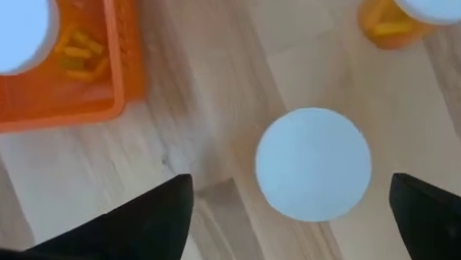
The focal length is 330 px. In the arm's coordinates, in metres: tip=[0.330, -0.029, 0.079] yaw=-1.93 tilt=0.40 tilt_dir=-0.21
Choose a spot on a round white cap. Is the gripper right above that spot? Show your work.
Round white cap: at (313, 155)
Going straight down, the gripper lands at: (294, 183)
Offset right in the image ≈ 0.008 m
Offset up in the image ≈ 0.010 m
Image right, in the arm's axes = (cos(yaw), sin(yaw)) = (cos(-1.93), sin(-1.93)) = (-0.352, -0.936)
Image up, in the arm's axes = (-sin(yaw), cos(yaw)) = (0.936, -0.352)
Move = offset right × image right + offset up × image up = 0.008 × (-0.352, -0.936) + 0.010 × (0.936, -0.352) = (0.007, -0.011) m
New position = tip + move = (0.330, -0.029) + (0.007, -0.011) = (0.337, -0.040) m
Distance to move = √(0.007² + (-0.011)²) = 0.013 m
Lined up (within 0.02 m)? 0.013 < 0.02, so yes
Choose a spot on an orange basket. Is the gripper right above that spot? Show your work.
Orange basket: at (49, 97)
Going straight down, the gripper lands at: (294, 183)
Offset right in the image ≈ -0.146 m
Offset up in the image ≈ 0.045 m
Image right, in the arm's axes = (cos(yaw), sin(yaw)) = (cos(-1.93), sin(-1.93)) = (-0.352, -0.936)
Image up, in the arm's axes = (-sin(yaw), cos(yaw)) = (0.936, -0.352)
Move = offset right × image right + offset up × image up = -0.146 × (-0.352, -0.936) + 0.045 × (0.936, -0.352) = (0.094, 0.121) m
New position = tip + move = (0.330, -0.029) + (0.094, 0.121) = (0.424, 0.092) m
Distance to move = √(0.094² + 0.121²) = 0.153 m
Lined up (within 0.02 m)? 0.153 ≥ 0.02, so no
